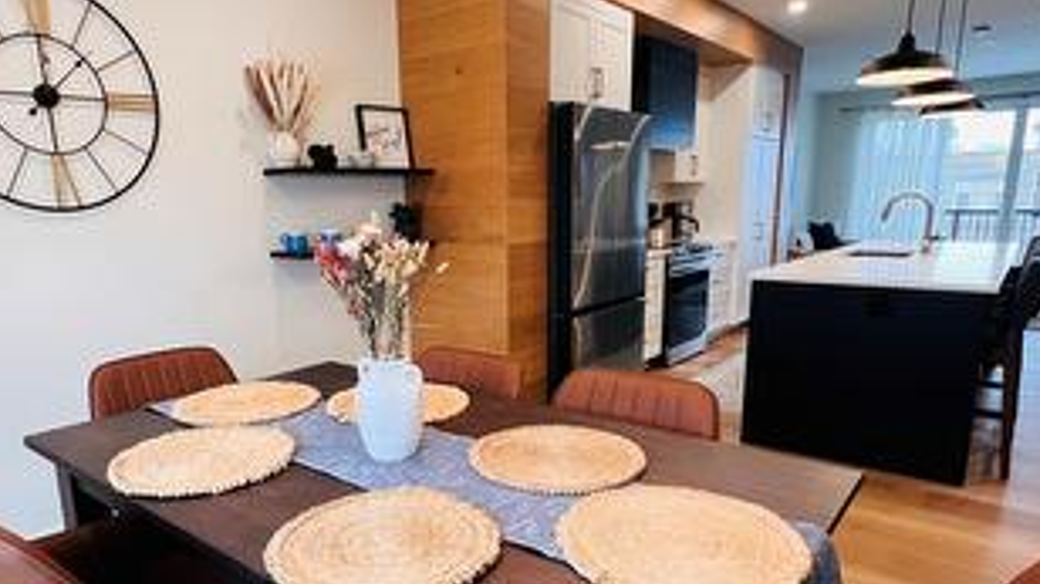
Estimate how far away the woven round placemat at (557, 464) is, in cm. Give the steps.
Endpoints: (470, 459), (646, 459)
Actual size ~ 37.4 cm
Size in the image = 646 - 470 = 176 px
Focal length ~ 690 px
Depth = focal length * actual size / size in the image = 690 * 37.4 / 176 = 146.6 cm
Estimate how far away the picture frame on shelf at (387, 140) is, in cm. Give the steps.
Endpoints: (384, 103), (384, 168)
Actual size ~ 32.8 cm
Size in the image = 168 - 103 = 65 px
Depth = focal length * actual size / size in the image = 690 * 32.8 / 65 = 348.2 cm
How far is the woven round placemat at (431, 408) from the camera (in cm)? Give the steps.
Endpoints: (325, 403), (470, 403)
Actual size ~ 39.1 cm
Size in the image = 470 - 325 = 145 px
Depth = focal length * actual size / size in the image = 690 * 39.1 / 145 = 186.1 cm
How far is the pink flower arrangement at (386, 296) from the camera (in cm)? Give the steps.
Endpoints: (379, 220), (379, 357)
Actual size ~ 28.3 cm
Size in the image = 357 - 220 = 137 px
Depth = focal length * actual size / size in the image = 690 * 28.3 / 137 = 142.5 cm
